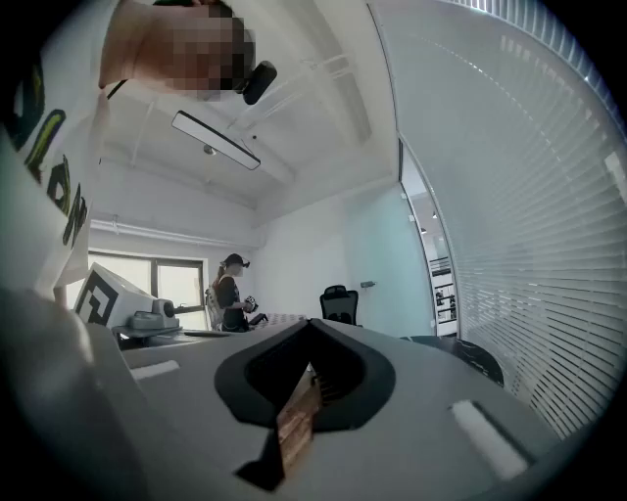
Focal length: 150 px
Input: What is the distance between the camera and the chair at column 339, row 303?
A) 6.0 ft B) 2.8 ft C) 27.3 ft D) 12.8 ft
Output: A) 6.0 ft
Input: What's the distance from my viewpoint to pixel column 349, row 302?
A) 2.9 ft B) 5.8 ft
Output: B) 5.8 ft
Input: Who's farther from the camera here, pixel column 218, row 138 or pixel column 349, row 210?
A) pixel column 218, row 138 B) pixel column 349, row 210
Output: B) pixel column 349, row 210
Input: Tell me the distance between the person at column 226, row 293 and the chair at column 339, row 303.
A) 2.5 ft B) 7.5 ft C) 4.4 ft D) 12.9 ft
Output: C) 4.4 ft
